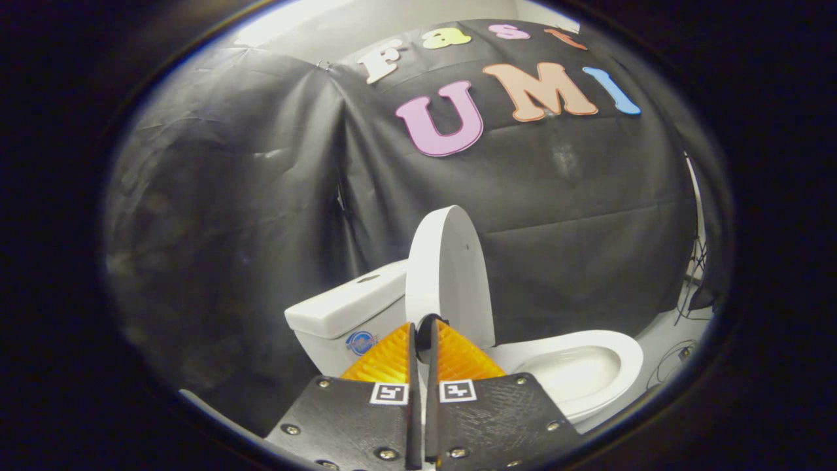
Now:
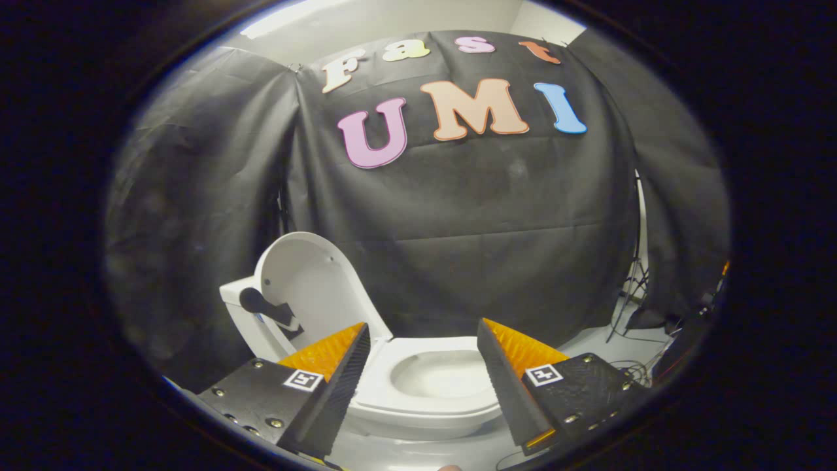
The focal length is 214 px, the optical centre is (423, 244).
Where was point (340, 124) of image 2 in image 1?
[399, 112]
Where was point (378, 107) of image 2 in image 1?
[440, 91]
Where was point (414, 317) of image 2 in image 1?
[514, 318]
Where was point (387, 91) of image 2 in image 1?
[444, 75]
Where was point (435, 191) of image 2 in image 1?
[526, 175]
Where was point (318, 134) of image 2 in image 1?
[372, 126]
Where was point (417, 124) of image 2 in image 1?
[489, 107]
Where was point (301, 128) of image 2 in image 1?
[351, 121]
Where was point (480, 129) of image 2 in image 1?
[556, 110]
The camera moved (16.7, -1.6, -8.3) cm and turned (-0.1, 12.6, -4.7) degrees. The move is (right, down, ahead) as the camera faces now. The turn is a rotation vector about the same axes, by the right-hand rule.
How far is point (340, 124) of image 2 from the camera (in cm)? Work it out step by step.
In image 1: (399, 112)
Lens distortion: too large to triangulate
Depth ≈ 78.3 cm
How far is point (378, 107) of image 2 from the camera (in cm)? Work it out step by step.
In image 1: (440, 91)
Lens distortion: too large to triangulate
Depth ≈ 72.2 cm
